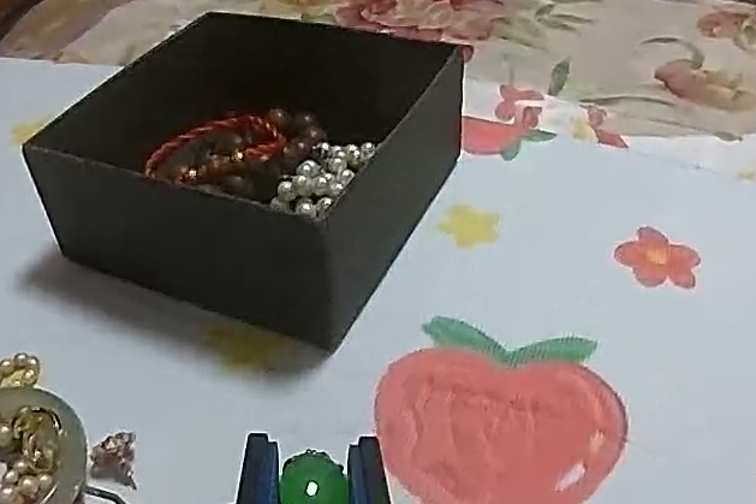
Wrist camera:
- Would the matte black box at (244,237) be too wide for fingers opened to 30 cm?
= no
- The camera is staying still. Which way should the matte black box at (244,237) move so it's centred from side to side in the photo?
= right
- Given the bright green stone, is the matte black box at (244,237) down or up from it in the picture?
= up
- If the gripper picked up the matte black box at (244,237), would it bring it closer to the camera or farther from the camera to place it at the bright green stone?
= closer
